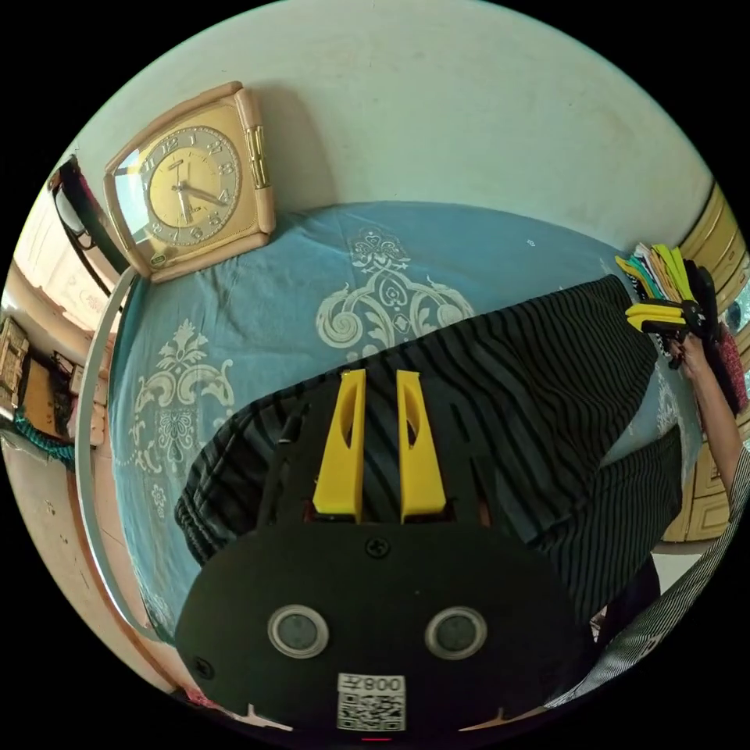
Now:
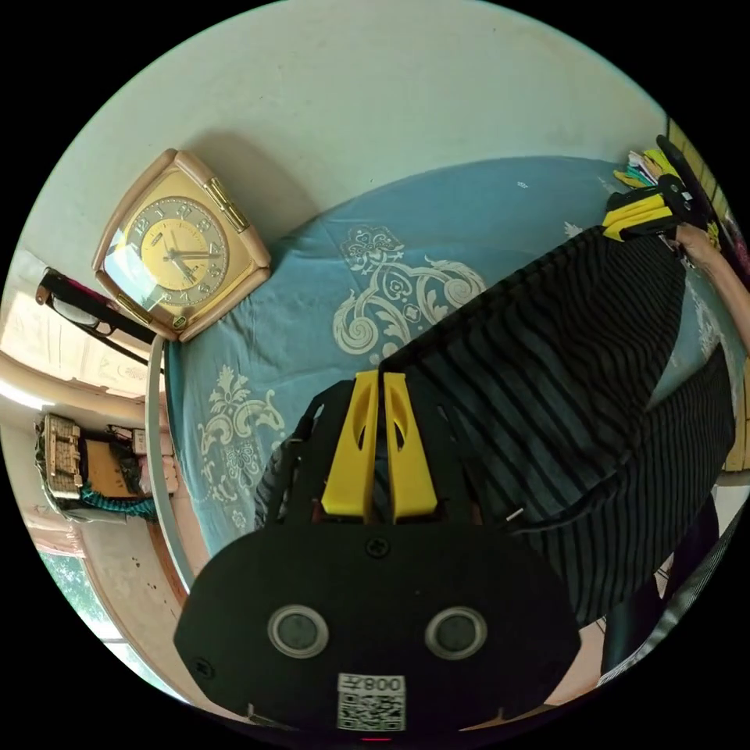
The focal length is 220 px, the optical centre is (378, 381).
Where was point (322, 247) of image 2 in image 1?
[329, 234]
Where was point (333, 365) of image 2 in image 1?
[305, 351]
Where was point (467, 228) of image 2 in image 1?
[472, 264]
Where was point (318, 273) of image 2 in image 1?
[317, 257]
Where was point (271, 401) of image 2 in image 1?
[226, 371]
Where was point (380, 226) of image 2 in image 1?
[392, 235]
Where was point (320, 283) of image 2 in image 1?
[317, 267]
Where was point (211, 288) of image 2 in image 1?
[203, 235]
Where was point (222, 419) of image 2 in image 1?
[166, 378]
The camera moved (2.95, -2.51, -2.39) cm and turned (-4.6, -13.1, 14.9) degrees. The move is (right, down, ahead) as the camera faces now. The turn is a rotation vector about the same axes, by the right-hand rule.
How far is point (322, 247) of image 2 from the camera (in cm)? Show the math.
In image 1: (329, 234)
Lens distortion: too large to triangulate
Estimated depth ~ 43.0 cm
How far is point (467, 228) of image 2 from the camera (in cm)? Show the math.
In image 1: (472, 264)
Lens distortion: too large to triangulate
Estimated depth ~ 34.6 cm
